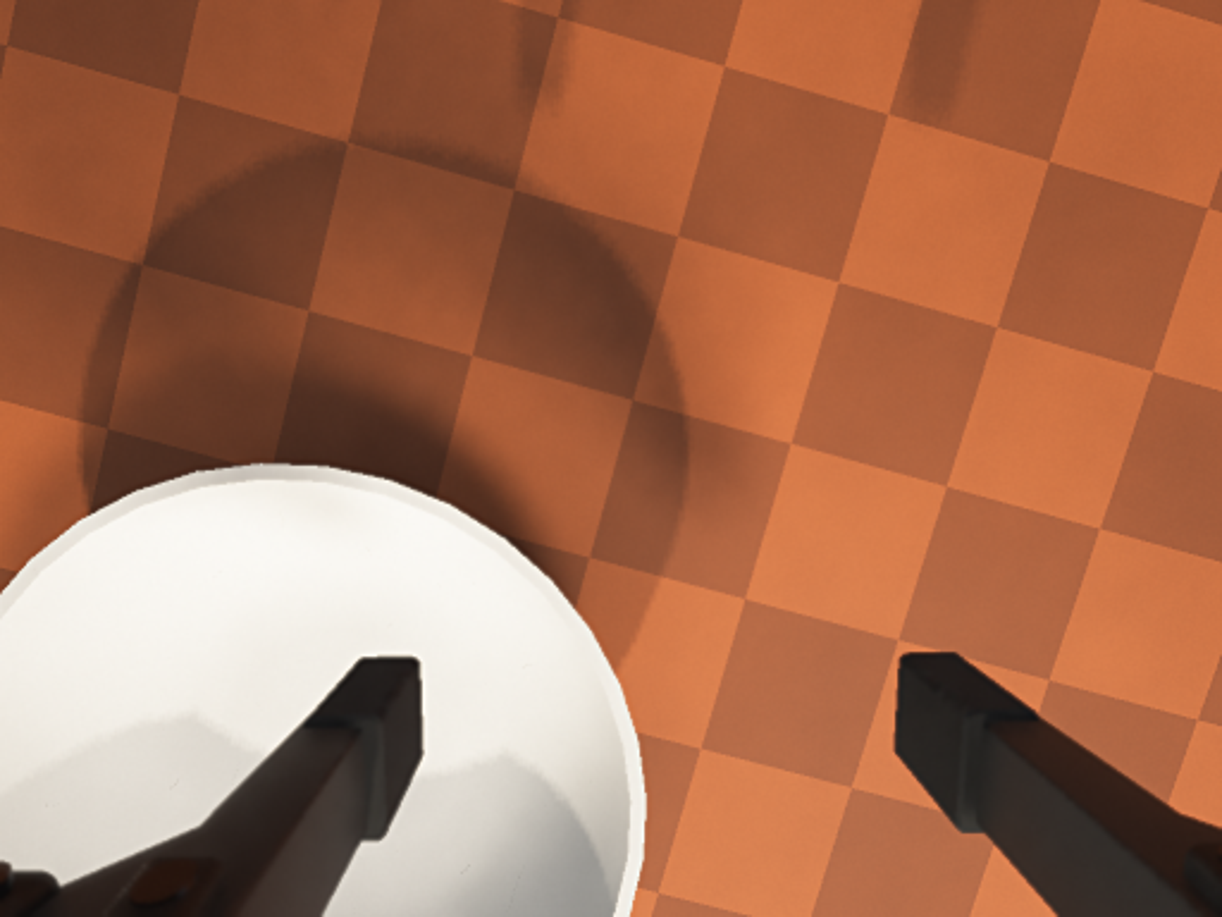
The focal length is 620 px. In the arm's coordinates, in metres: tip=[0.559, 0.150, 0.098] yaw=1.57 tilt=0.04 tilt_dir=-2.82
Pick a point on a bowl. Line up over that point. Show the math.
Bowl: at (256, 636)
Going straight down, the gripper lands at: (641, 601)
Offset right in the picture: about -0.092 m
Offset up in the picture: about -0.007 m
Picture right, in the arm's axes = (cos(yaw), sin(yaw)) = (cos(1.57), sin(1.57)) = (0.001, 1.000)
Picture up, in the arm's axes = (-sin(yaw), cos(yaw)) = (-1.000, 0.001)
Move = offset right * picture right + offset up * picture up = -0.092 * (0.001, 1.000) + (-0.007) * (-1.000, 0.001) = (0.007, -0.092) m
Target = tip + move = (0.559, 0.150) + (0.007, -0.092) = (0.566, 0.058) m
Distance to move = sqrt(0.007^2 + (-0.092)^2) = 0.092 m
Lined up before the move (within 0.02 m)? 0.092 >= 0.02, so no
